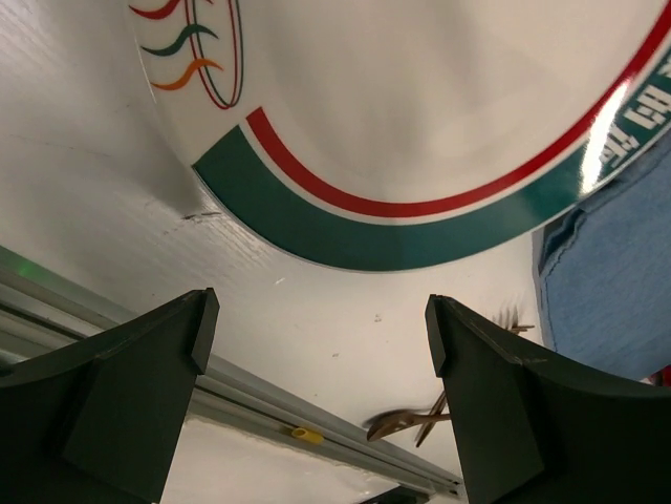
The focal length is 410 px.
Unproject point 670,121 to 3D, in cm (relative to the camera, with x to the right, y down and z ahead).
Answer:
(13.5, -5.4, 16.4)

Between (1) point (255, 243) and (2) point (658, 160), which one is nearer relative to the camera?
(1) point (255, 243)

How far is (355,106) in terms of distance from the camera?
5.69 inches

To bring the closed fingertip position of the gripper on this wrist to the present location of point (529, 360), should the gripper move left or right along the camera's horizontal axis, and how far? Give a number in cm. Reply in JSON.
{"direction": "right", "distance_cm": 4.7}

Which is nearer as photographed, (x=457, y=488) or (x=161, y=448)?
(x=161, y=448)

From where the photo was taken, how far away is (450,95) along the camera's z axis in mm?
153

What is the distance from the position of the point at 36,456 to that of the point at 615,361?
1.733 feet

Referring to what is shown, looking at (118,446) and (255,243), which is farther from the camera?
(255,243)

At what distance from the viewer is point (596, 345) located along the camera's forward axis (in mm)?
378

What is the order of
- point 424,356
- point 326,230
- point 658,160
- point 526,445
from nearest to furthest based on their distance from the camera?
point 526,445
point 326,230
point 658,160
point 424,356

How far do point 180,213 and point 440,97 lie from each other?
106 mm

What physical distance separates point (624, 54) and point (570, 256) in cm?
12.4

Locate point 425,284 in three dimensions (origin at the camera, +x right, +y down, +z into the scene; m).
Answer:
(0.052, 0.016, 0.238)

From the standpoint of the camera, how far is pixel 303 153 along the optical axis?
0.144 metres

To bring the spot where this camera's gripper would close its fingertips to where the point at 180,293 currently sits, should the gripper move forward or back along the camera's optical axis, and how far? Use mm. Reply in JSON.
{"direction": "forward", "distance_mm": 35}

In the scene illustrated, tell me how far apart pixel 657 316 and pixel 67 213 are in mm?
470

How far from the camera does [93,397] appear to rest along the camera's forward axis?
0.265ft

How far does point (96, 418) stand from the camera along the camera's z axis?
8.2cm

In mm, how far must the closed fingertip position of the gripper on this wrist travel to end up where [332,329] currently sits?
97

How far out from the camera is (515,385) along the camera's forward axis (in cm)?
8.1

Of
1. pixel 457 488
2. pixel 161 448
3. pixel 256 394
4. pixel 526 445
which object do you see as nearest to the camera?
pixel 526 445

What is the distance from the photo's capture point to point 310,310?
22.3 cm

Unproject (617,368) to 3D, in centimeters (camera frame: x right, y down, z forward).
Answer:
(32.3, 12.9, 46.8)

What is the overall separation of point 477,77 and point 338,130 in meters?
0.055

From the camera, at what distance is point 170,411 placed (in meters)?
0.118

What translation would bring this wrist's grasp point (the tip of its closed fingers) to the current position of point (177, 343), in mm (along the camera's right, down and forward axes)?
(-41, 10, -26)

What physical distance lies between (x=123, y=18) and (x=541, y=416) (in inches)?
5.24
